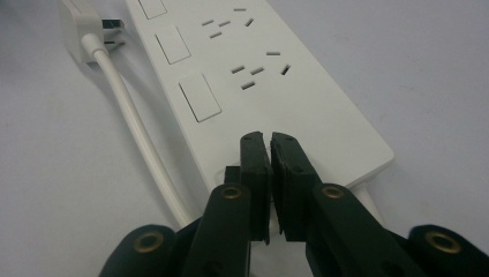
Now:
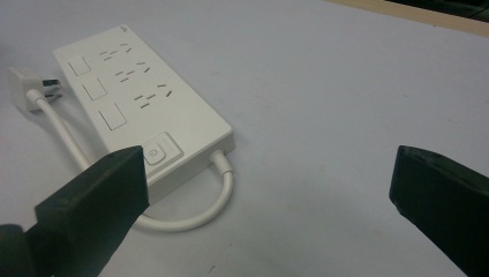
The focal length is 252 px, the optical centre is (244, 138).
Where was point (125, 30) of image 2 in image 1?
out of view
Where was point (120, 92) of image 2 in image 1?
[210, 56]
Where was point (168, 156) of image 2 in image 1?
hidden
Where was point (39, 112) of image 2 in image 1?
[96, 66]
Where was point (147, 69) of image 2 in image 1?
[249, 22]
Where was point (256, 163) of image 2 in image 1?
[413, 210]
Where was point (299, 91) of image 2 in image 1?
[484, 90]
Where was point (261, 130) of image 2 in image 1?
[419, 152]
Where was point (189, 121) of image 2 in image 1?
[322, 128]
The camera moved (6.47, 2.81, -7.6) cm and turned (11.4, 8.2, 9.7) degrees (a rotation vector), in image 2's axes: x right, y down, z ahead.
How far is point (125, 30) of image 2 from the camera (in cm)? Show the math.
Same point in image 1: out of view, so can't triangulate
Estimated depth ≈ 28.8 cm
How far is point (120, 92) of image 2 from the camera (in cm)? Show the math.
Same point in image 1: (210, 56)
Lens distortion: small
Corrected for the turn = (210, 56) rotated by (-11.4, -8.2, -9.7) degrees = (165, 117)
Parallax in x = 165 − 120 = 45 px
Pixels from centre = 165 − 244 = -79 px
Depth = (focal length × move right − pixels from centre × move ahead) / parallax = (252 × 6.47 − (-79) × (-7.6)) / 45 = (1630.44 − 600.4) / 45 = 1030.04 / 45 = 22.9 cm
